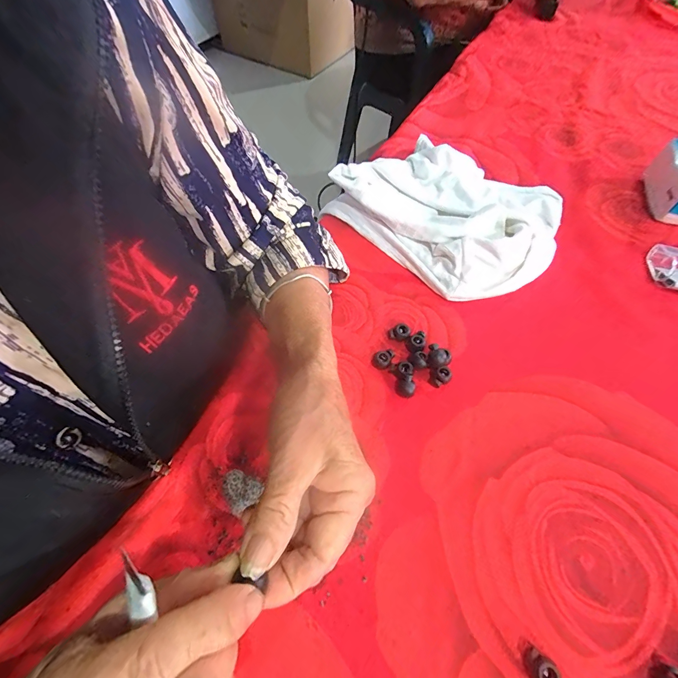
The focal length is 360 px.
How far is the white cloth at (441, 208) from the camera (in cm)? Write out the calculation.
Edges: (328, 173), (550, 265)
Actual size ≈ 25.9 cm
Apparent size = √((550 − 328)² + (265 − 173)²) = 240 px
Depth = focal length × actual size / apparent size = 360 × 25.9 / 240 = 38.9 cm
